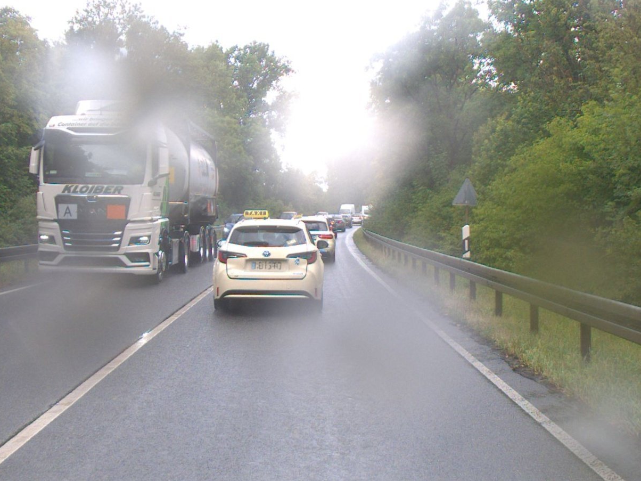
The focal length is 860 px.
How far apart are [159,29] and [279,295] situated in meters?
43.8

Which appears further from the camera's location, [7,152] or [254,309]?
[7,152]

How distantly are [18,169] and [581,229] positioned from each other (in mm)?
21605

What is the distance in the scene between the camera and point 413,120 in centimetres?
4176

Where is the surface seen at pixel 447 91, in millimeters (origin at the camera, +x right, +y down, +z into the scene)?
(6622, -7401, 44764)

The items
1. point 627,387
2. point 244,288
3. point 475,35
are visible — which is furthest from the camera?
point 475,35

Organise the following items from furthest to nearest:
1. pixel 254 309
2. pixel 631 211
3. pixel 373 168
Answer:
pixel 373 168
pixel 631 211
pixel 254 309

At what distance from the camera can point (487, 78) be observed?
4146 cm

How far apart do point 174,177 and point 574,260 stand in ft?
34.7

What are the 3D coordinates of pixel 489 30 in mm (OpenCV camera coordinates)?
(7105, -8425, 36143)

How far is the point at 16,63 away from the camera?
29.2 m

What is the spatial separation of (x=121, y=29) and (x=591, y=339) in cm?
4503

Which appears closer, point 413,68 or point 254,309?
point 254,309

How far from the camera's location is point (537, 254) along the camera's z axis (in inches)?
713

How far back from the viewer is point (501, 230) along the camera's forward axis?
64.6 ft

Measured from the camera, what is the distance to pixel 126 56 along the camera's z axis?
175 feet

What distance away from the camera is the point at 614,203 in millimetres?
15453

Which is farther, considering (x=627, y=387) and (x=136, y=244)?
(x=136, y=244)

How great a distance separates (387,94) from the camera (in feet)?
146

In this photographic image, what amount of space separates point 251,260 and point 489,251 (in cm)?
885

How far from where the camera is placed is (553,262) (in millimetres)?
17517

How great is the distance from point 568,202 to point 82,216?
10.3 meters

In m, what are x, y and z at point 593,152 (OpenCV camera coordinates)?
(5.54, -1.70, 17.54)
